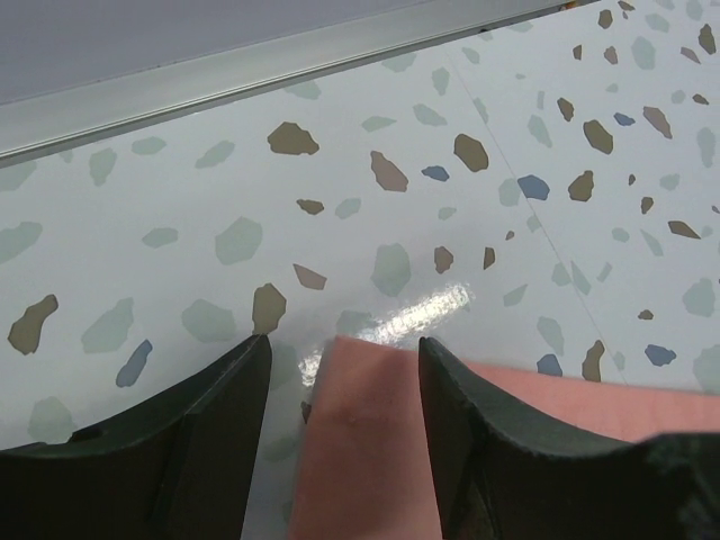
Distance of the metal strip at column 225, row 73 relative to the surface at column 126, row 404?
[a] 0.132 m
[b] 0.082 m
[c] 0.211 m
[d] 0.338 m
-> [a]
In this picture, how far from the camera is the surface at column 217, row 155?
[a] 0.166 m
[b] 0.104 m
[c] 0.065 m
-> [a]
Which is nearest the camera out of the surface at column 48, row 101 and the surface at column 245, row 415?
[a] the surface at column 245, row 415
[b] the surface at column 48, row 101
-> [a]
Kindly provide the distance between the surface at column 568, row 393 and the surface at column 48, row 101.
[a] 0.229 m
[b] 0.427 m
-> [a]
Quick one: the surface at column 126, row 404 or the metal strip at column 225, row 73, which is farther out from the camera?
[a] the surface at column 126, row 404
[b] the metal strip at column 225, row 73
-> [b]
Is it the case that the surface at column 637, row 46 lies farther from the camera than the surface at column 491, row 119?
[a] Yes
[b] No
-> [a]
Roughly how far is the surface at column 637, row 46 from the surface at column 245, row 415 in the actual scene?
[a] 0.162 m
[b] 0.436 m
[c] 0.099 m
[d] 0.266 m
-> [d]
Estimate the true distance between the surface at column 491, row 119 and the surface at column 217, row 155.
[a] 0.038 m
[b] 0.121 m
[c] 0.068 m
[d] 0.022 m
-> [b]
